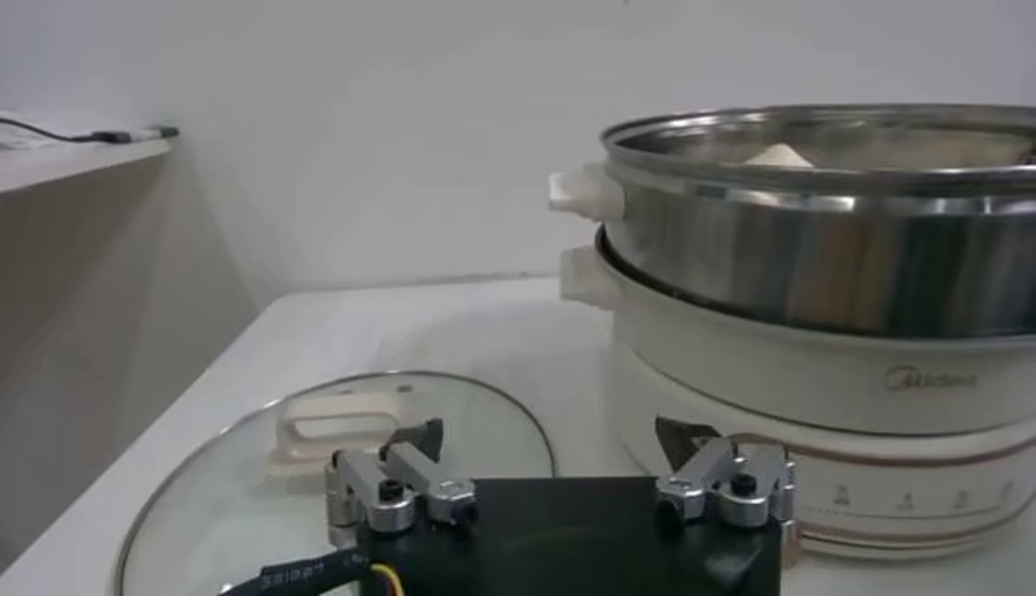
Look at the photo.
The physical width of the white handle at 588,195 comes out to 4.6 centimeters.
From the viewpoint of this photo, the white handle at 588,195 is 32.1 centimeters away.
